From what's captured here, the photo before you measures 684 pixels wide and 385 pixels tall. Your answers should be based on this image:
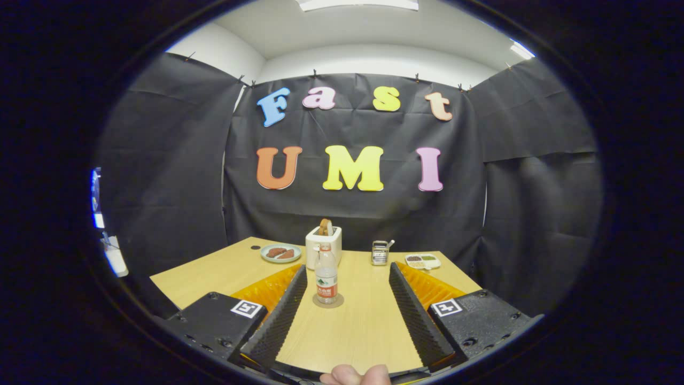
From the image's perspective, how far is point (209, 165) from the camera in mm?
972

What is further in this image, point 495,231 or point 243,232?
point 243,232

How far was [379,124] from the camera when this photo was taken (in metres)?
1.039

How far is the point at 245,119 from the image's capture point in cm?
115.0

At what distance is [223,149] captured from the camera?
1.088 metres

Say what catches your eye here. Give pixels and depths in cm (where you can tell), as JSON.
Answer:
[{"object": "white toaster", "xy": [323, 246]}, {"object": "plate", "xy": [281, 260], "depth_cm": 69.7}, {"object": "clear plastic bottle", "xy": [326, 275]}, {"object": "metal rack", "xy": [380, 252], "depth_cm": 73.9}, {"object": "wooden table", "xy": [363, 326], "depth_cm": 33.8}, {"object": "small divided dish", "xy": [422, 260], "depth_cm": 69.8}]

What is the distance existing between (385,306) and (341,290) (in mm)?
169

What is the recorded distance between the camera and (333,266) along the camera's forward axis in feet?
1.446

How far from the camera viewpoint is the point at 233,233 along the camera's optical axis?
1.106 metres

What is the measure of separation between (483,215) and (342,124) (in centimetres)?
116.3

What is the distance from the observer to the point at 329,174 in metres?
1.046

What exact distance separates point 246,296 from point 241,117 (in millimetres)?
1595

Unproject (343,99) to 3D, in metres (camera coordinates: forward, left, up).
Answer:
(1.074, 0.028, 0.818)

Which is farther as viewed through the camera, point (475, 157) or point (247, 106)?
point (247, 106)

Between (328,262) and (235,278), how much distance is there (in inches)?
16.84

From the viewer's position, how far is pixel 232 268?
1.937ft

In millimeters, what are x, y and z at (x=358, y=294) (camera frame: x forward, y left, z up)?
(500, -36, -361)
